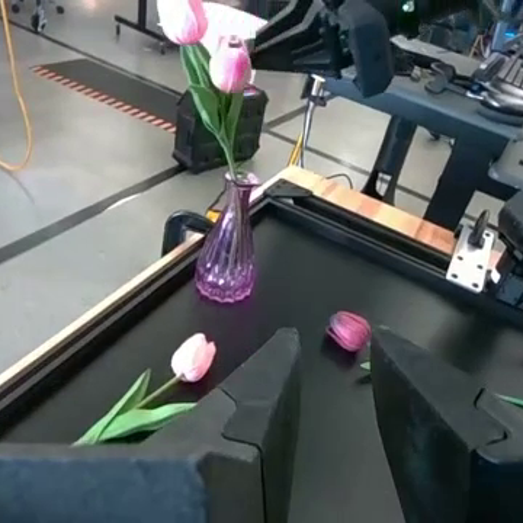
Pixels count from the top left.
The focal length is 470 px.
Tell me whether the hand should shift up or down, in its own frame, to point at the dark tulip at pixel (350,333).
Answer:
down
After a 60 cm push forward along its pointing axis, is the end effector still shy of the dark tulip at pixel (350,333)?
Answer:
nope
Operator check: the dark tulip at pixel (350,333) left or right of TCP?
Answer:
right
